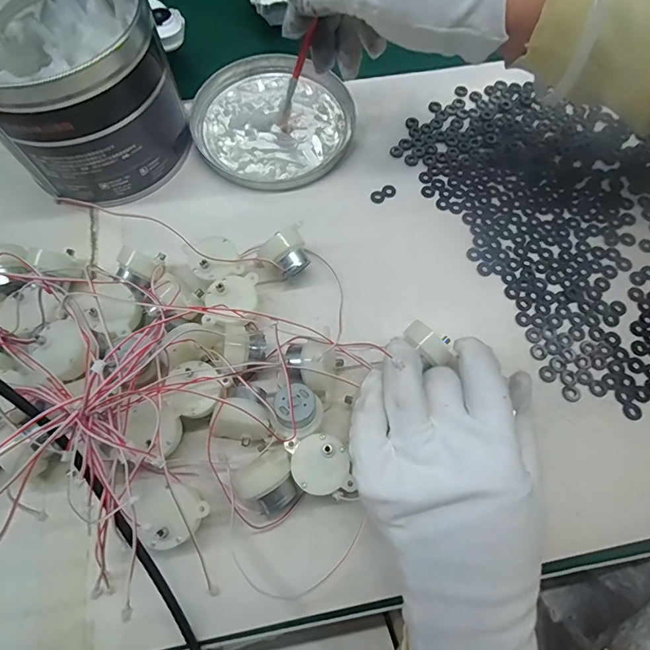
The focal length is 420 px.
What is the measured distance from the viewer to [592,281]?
0.299 metres

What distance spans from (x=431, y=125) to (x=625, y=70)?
141mm

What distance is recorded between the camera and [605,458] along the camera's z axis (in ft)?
0.829

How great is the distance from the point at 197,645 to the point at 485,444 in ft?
0.598

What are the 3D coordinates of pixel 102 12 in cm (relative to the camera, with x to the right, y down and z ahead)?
(-16.0, -22.4, 30.3)

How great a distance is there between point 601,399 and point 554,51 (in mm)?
210

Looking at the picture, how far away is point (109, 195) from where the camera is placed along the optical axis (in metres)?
0.310

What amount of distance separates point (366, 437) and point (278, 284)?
0.441 feet

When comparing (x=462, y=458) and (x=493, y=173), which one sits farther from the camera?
(x=493, y=173)

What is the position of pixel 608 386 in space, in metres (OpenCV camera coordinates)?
(0.183, 0.039, 0.272)

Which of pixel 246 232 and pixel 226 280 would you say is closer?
pixel 226 280

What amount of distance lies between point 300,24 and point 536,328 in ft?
0.816

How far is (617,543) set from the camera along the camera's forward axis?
0.237 m

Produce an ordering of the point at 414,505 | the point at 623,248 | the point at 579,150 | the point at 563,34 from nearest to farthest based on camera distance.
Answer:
1. the point at 414,505
2. the point at 563,34
3. the point at 623,248
4. the point at 579,150

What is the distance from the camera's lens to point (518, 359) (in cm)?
28.0

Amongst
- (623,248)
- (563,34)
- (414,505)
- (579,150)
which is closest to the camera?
(414,505)

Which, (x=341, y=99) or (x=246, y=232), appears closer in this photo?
(x=246, y=232)

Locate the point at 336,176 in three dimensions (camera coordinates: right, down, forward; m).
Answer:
(0.009, -0.116, 0.329)

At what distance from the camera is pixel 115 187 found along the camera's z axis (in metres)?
0.305

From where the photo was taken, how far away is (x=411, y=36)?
244mm

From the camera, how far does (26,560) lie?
0.231m

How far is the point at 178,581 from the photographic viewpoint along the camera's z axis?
0.741 ft

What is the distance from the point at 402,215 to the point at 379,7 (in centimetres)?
13.0
